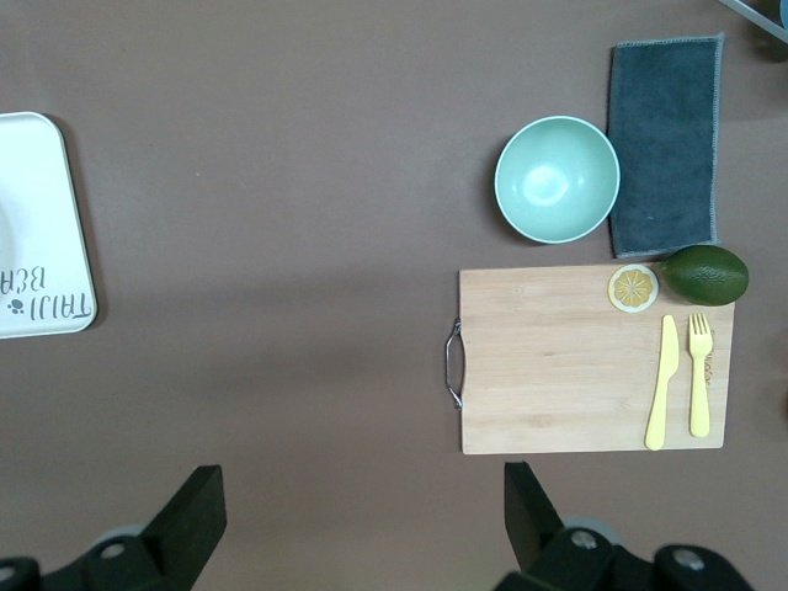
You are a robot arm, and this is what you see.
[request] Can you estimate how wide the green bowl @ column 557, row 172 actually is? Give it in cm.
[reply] around 13.4 cm
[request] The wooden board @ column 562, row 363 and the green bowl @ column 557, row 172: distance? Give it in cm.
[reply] around 22.9 cm
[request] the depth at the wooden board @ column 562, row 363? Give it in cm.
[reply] around 58.5 cm
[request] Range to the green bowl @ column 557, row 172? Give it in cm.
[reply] around 54.5 cm
